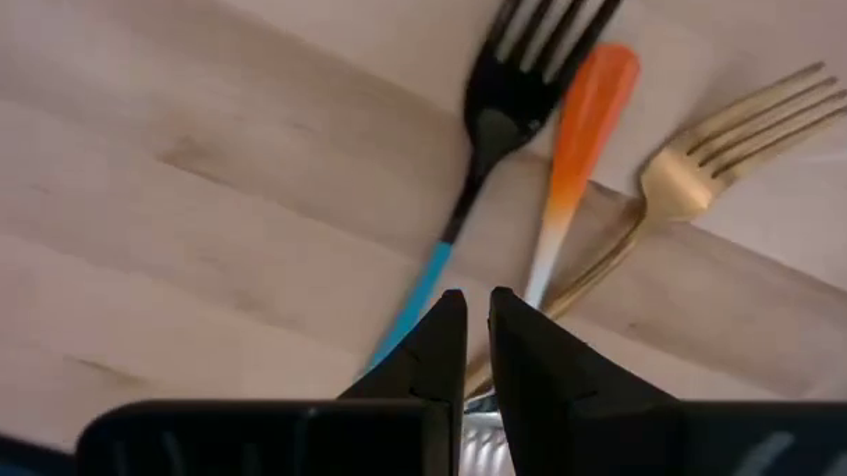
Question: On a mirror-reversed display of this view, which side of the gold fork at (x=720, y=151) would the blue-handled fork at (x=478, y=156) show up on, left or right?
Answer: Right.

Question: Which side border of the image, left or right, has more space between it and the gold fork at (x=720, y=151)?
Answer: Left.

